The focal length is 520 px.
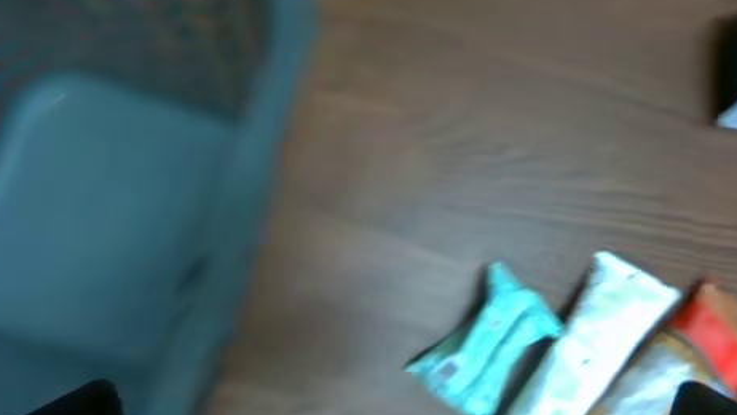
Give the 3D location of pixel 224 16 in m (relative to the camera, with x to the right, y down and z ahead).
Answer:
(-0.083, -0.110, 0.306)

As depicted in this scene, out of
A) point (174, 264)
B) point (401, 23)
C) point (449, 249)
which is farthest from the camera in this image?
point (401, 23)

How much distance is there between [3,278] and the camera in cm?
44.4

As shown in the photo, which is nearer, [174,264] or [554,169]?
[174,264]

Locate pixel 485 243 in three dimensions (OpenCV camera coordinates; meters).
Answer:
(0.111, 0.034, 0.484)

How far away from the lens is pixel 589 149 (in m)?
0.504

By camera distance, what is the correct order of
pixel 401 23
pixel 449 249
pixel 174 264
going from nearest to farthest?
1. pixel 174 264
2. pixel 449 249
3. pixel 401 23

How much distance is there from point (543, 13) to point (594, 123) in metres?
0.124

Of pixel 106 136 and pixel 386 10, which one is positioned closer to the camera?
pixel 106 136

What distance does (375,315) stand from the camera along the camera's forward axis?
0.468 m

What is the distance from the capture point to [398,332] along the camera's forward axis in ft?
1.531

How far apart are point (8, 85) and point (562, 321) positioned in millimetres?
524

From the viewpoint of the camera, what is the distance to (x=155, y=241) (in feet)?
1.488

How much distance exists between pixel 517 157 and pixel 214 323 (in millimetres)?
374

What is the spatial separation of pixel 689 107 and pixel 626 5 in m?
0.124

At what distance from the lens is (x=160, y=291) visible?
0.446 m

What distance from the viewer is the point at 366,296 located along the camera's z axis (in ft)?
1.545

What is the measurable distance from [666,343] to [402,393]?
0.244 m

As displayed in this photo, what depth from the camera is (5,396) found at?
0.425 meters

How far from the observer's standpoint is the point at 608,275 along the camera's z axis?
0.467m

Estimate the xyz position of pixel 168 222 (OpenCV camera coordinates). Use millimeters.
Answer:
(-173, 14, 456)

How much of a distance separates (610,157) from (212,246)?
0.431 metres

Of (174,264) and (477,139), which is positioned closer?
(174,264)
